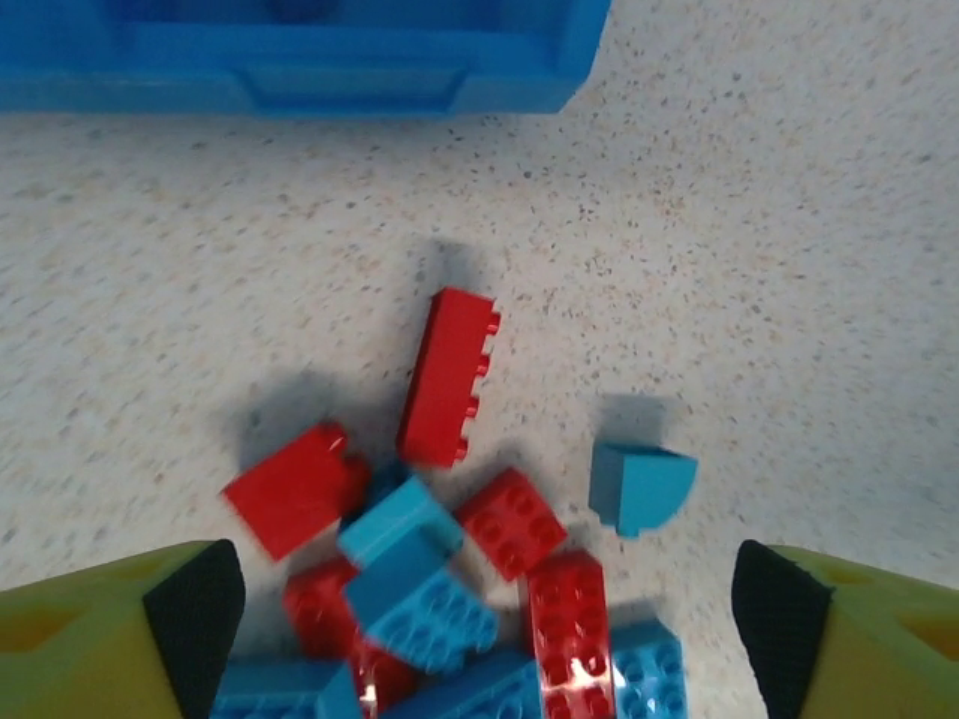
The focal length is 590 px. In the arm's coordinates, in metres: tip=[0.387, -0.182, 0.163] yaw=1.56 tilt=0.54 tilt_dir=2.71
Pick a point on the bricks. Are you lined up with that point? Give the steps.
Bricks: pixel (448, 571)
Where the gripper would land: (411, 459)
Offset right in the picture ~ 0.010 m
Offset up in the picture ~ -0.035 m
Picture right, in the arm's axes = (cos(yaw), sin(yaw)) = (cos(1.56), sin(1.56)) = (0.011, 1.000)
Picture up, in the arm's axes = (-sin(yaw), cos(yaw)) = (-1.000, 0.011)
Move = offset right * picture right + offset up * picture up = 0.010 * (0.011, 1.000) + (-0.035) * (-1.000, 0.011) = (0.035, 0.010) m
New position = tip + move = (0.387, -0.182) + (0.035, 0.010) = (0.422, -0.172) m
Distance to move = sqrt(0.035**2 + 0.010**2) = 0.036 m
Lined up (within 0.02 m)? 0.036 >= 0.02, so no
